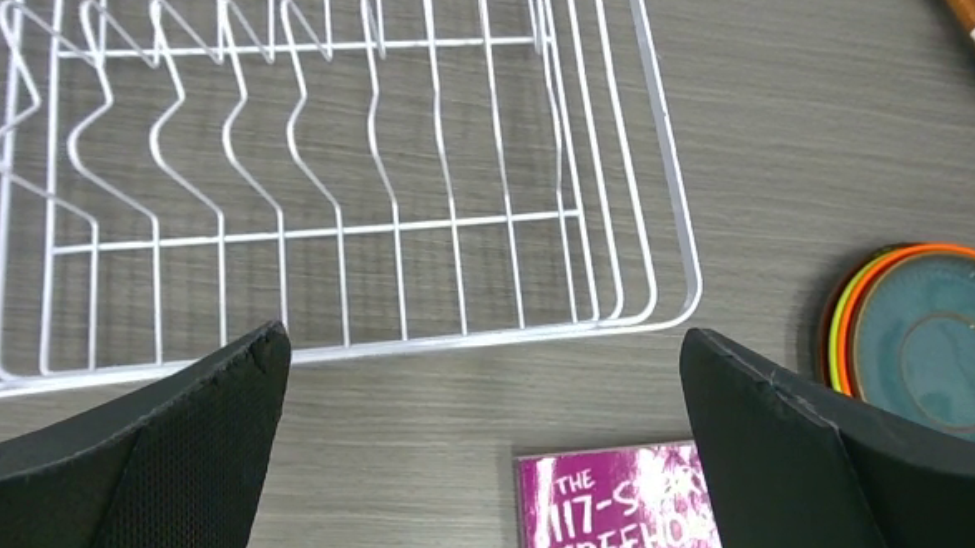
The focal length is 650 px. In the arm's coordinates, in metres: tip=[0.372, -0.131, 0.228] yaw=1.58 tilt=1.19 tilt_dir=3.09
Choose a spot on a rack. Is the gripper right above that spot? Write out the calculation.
Rack: pixel (347, 102)
Going straight down, the gripper lands at: (432, 418)
Offset right in the image ≈ -0.056 m
Offset up in the image ≈ 0.180 m
Image right, in the arm's axes = (cos(yaw), sin(yaw)) = (cos(1.58), sin(1.58)) = (-0.009, 1.000)
Image up, in the arm's axes = (-sin(yaw), cos(yaw)) = (-1.000, -0.009)
Move = offset right · image right + offset up · image up = -0.056 · (-0.009, 1.000) + 0.180 · (-1.000, -0.009) = (-0.179, -0.058) m
Target = tip + move = (0.372, -0.131) + (-0.179, -0.058) = (0.193, -0.189) m
Distance to move = √((-0.179)² + (-0.058)²) = 0.188 m
Lined up (within 0.02 m)? 0.188 ≥ 0.02, so no
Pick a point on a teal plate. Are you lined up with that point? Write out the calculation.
Teal plate: pixel (945, 326)
Going straight down, the gripper lands at: (432, 418)
Offset right in the image ≈ 0.297 m
Offset up in the image ≈ 0.052 m
Image right, in the arm's axes = (cos(yaw), sin(yaw)) = (cos(1.58), sin(1.58)) = (-0.009, 1.000)
Image up, in the arm's axes = (-sin(yaw), cos(yaw)) = (-1.000, -0.009)
Move = offset right · image right + offset up · image up = 0.297 · (-0.009, 1.000) + 0.052 · (-1.000, -0.009) = (-0.055, 0.297) m
Target = tip + move = (0.372, -0.131) + (-0.055, 0.297) = (0.317, 0.166) m
Distance to move = √((-0.055)² + 0.297²) = 0.302 m
Lined up (within 0.02 m)? 0.302 ≥ 0.02, so no
